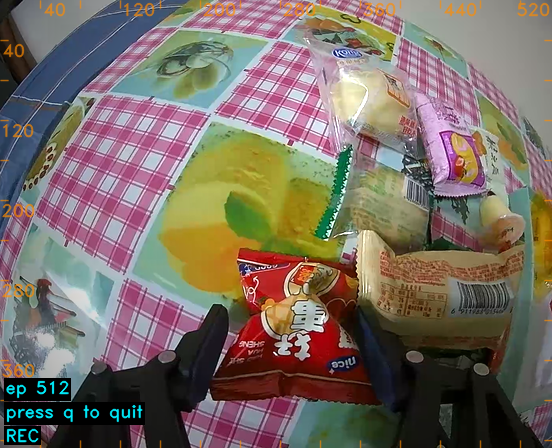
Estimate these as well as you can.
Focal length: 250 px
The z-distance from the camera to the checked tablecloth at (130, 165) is 15.0 cm.
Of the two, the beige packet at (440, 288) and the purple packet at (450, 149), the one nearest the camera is the beige packet.
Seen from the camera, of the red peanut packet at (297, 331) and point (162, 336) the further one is point (162, 336).
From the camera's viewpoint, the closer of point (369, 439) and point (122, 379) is point (122, 379).
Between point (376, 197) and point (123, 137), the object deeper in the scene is point (123, 137).
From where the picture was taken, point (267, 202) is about 15.0 cm away.
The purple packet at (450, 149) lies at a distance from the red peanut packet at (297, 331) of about 16.6 cm.
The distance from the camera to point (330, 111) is 15.2 cm.
